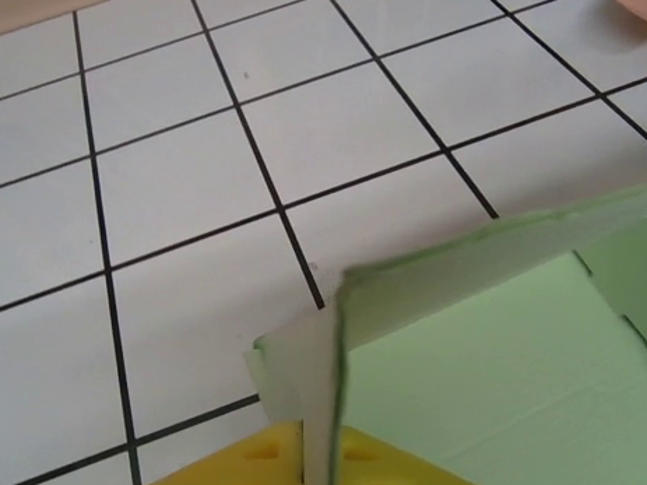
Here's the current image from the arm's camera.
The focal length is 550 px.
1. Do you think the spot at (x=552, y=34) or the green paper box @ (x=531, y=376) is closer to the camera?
the green paper box @ (x=531, y=376)
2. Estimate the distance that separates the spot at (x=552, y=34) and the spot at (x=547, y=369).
246 millimeters
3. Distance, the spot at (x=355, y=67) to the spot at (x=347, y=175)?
99 millimeters
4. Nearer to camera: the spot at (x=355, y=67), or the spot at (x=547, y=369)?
the spot at (x=547, y=369)
